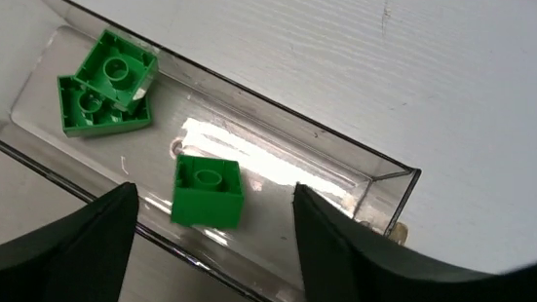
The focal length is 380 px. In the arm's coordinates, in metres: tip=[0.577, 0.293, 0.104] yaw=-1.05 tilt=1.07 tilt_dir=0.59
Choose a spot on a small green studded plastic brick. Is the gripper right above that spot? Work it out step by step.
Small green studded plastic brick: pixel (208, 199)
Spot straight below the gripper: (226, 198)
Offset right in the picture ≈ -0.008 m
Offset up in the picture ≈ 0.000 m
Picture right, in the arm's axes = (cos(yaw), sin(yaw)) = (cos(-1.05), sin(-1.05)) = (0.498, -0.867)
Picture up, in the arm's axes = (-sin(yaw), cos(yaw)) = (0.867, 0.498)
Move = offset right · picture right + offset up · picture up = -0.008 · (0.498, -0.867) + 0.000 · (0.867, 0.498) = (-0.004, 0.007) m
Goal = tip + move = (0.577, 0.293) + (-0.004, 0.007) = (0.573, 0.300) m
Distance to move = √((-0.004)² + 0.007²) = 0.008 m
Lined up (within 0.02 m)? 0.008 < 0.02, so yes
